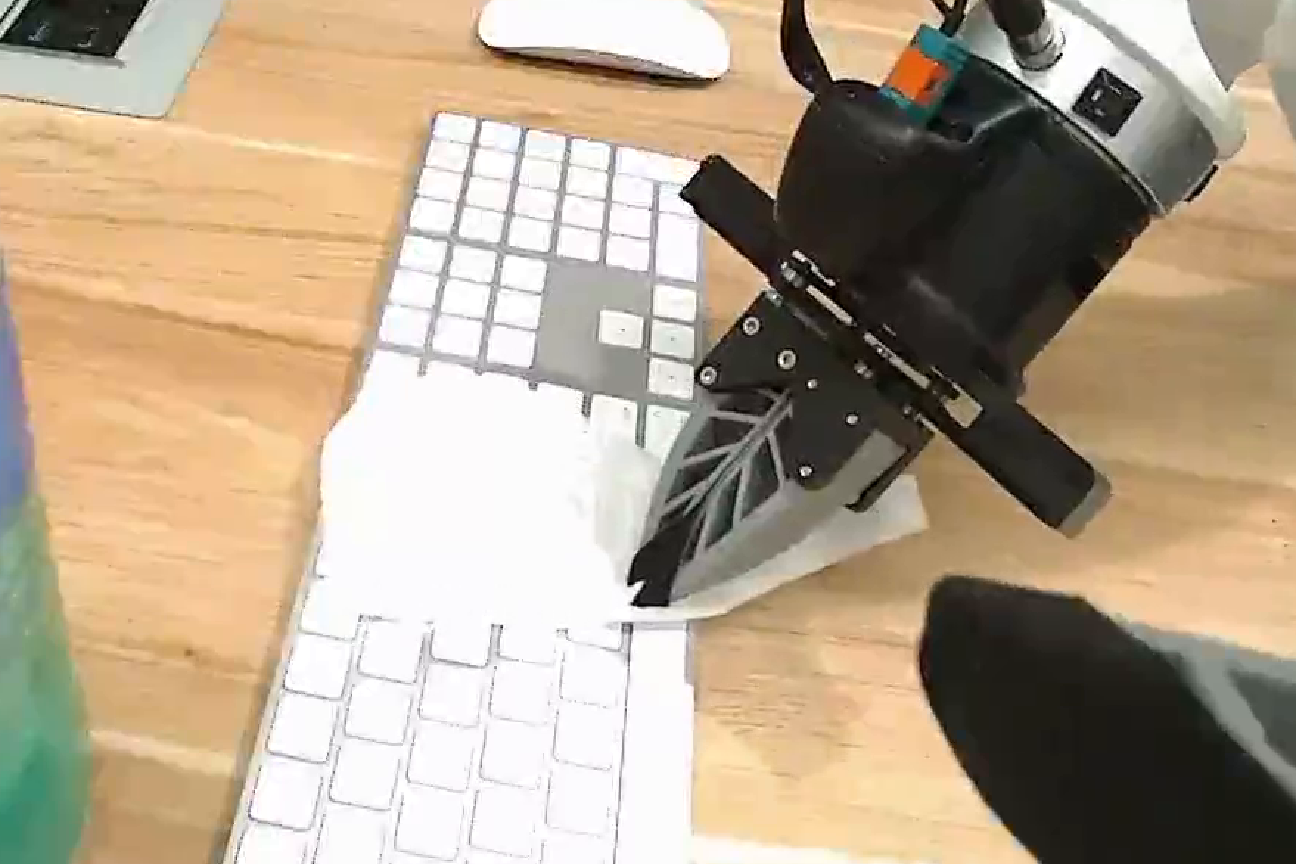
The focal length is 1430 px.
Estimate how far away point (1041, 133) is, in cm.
34.7
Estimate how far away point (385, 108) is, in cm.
60.2
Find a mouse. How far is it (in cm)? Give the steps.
Position in the image: (605, 21)
Opposite edges: (481, 9), (730, 45)
Span in pixels = √((730 - 481)² + (45 - 9)²) = 252 px
Actual span ≈ 11.4 cm
Depth = focal length × actual span / span in pixels = 1430 × 11.4 / 252 = 64.7 cm
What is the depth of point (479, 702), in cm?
38.3
